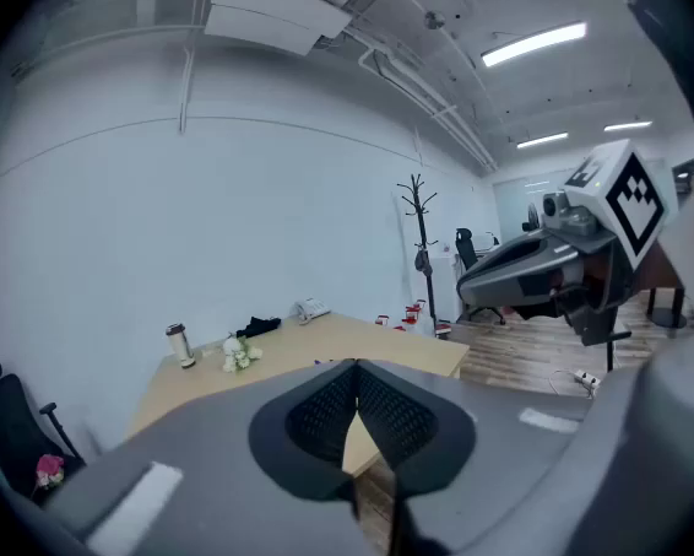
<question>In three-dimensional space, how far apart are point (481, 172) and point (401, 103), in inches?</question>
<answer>Approx. 156.0 inches</answer>
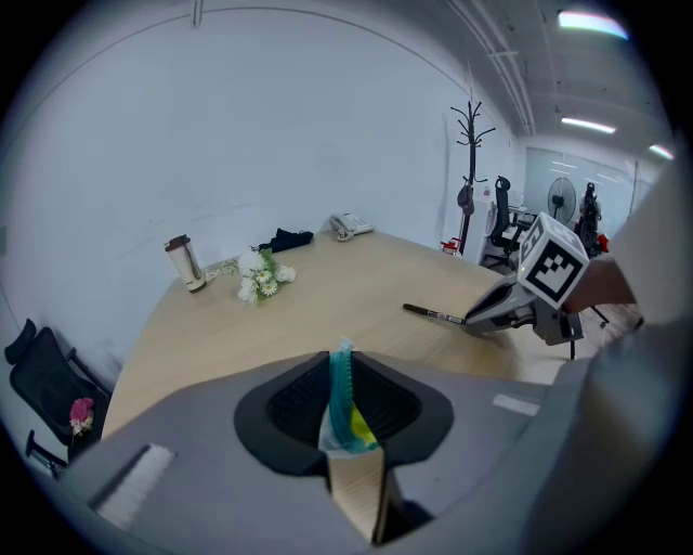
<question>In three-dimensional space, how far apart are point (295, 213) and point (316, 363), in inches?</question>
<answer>Approx. 31.1 inches</answer>
